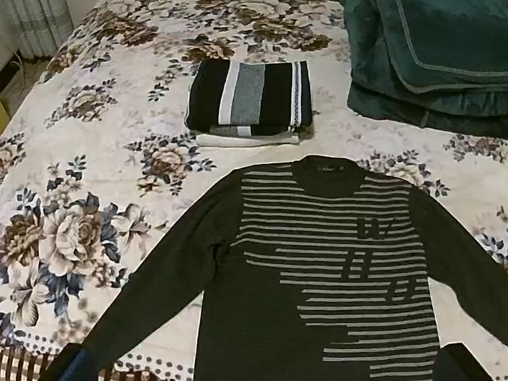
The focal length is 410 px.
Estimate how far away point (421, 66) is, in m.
0.829
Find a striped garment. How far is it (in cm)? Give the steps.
Position in the image: (232, 98)
Endpoints: (190, 96), (310, 100)
Apparent size = sqrt((310 - 190)^2 + (100 - 96)^2) = 120 px
True size ≈ 29.4 cm
Depth = focal length * true size / apparent size = 410 * 29.4 / 120 = 100.5 cm
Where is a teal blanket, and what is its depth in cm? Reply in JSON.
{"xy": [453, 53], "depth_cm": 84.6}
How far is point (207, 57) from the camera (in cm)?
118.0
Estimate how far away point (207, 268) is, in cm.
77.6
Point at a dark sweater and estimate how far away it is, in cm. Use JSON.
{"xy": [313, 257], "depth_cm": 78.9}
